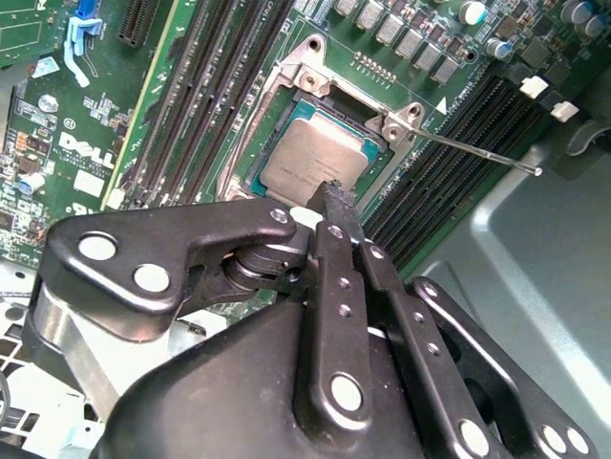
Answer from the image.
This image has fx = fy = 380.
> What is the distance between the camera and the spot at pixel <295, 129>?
17.4 centimetres
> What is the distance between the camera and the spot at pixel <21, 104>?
17.2 centimetres
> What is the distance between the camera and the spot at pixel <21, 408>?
22.4 centimetres
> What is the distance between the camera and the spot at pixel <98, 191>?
19.8 centimetres
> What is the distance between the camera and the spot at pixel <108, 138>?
18.2 centimetres
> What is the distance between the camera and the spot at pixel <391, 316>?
9.6 centimetres
